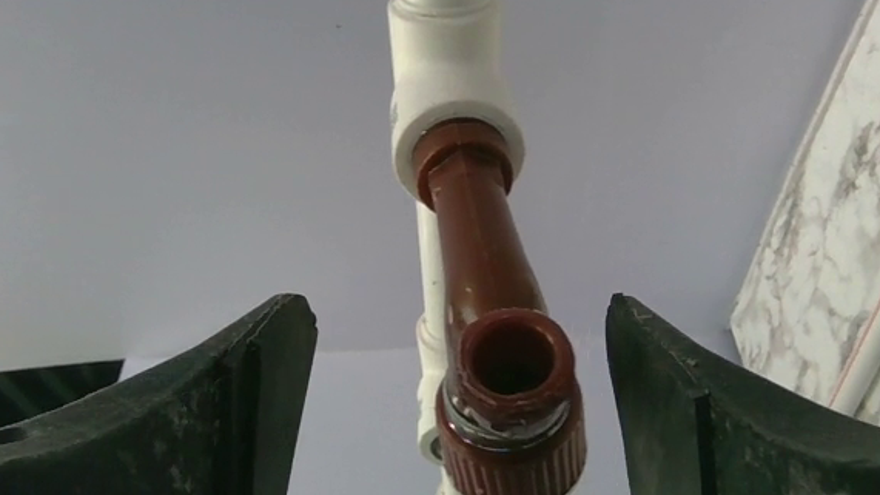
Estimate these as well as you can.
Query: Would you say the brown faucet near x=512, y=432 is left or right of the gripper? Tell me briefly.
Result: Confirmed: right.
